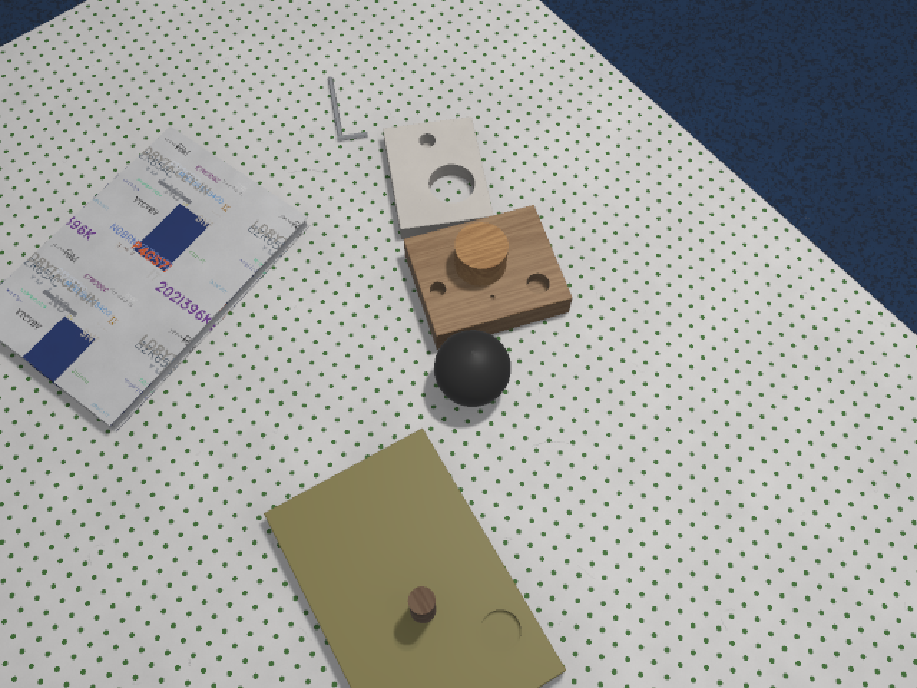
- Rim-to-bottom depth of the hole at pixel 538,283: 1 centimeter
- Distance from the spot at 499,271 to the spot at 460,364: 9 centimeters
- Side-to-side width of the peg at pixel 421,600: 2 centimeters
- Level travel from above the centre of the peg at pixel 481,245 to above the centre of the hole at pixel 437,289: 4 centimeters
